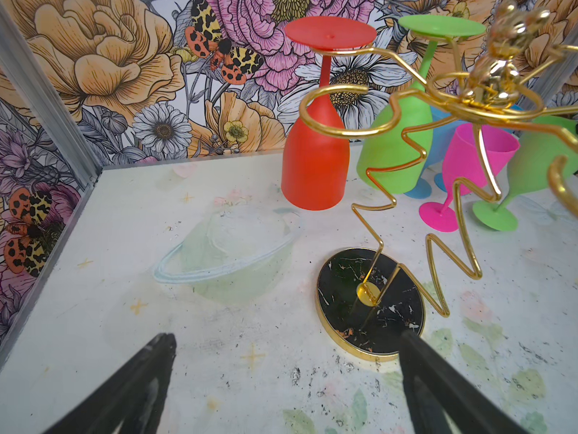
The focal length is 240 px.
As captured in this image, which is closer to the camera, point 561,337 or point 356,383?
point 356,383

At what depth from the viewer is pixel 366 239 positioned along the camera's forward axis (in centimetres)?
45.1

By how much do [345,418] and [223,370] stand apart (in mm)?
154

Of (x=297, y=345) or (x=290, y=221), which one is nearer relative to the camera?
(x=297, y=345)

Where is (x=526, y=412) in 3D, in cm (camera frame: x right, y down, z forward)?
(27.8, 21.2, 29.6)

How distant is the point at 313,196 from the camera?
27.9cm

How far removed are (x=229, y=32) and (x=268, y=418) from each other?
1.929 ft

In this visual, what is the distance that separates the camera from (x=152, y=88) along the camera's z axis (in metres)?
0.507

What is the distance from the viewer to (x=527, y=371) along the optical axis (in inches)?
12.71

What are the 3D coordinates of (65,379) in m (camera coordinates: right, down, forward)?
(-0.274, 0.187, 0.304)

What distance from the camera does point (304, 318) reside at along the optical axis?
14.08 inches

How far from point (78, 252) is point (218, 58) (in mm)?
429

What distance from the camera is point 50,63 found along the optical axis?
445 millimetres

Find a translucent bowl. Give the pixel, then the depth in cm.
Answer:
(225,248), 43.2 cm

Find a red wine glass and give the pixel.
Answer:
(312, 165)

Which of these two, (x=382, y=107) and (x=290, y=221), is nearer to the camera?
(x=290, y=221)

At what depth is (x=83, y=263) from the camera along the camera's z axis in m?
0.408

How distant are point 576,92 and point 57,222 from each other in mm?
1255

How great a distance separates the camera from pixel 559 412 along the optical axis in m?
0.297

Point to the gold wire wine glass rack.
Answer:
(482, 94)
